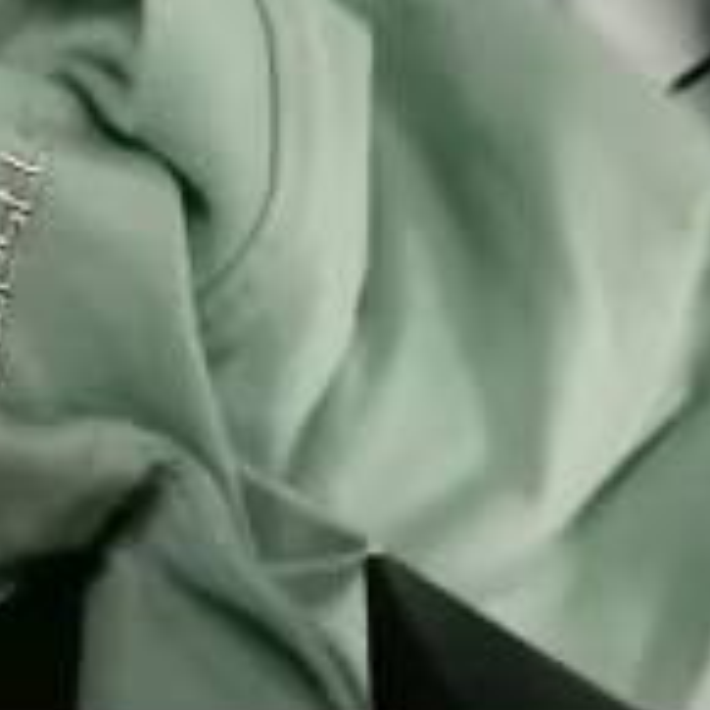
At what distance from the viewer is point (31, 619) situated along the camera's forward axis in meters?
0.15

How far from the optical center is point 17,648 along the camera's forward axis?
0.15 meters

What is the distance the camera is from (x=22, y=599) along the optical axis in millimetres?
166

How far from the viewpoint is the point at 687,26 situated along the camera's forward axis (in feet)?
0.97

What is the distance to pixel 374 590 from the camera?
185mm

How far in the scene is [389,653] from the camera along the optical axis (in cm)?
17.8

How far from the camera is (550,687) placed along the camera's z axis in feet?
0.47
